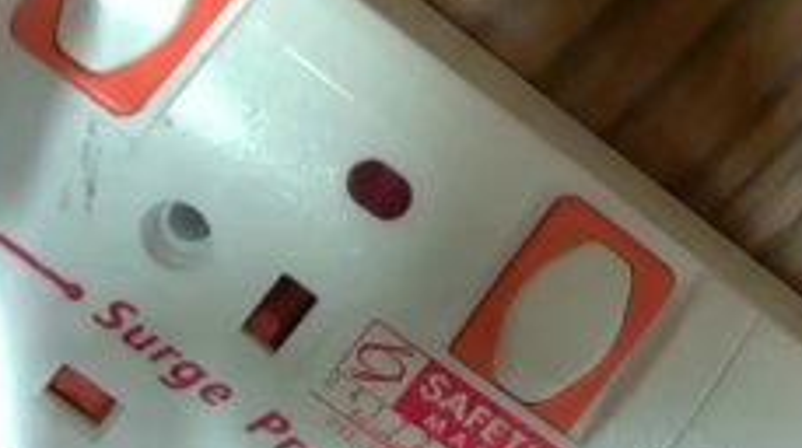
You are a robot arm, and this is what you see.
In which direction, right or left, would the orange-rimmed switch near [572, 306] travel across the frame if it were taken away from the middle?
right
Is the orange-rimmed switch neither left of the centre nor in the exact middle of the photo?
yes
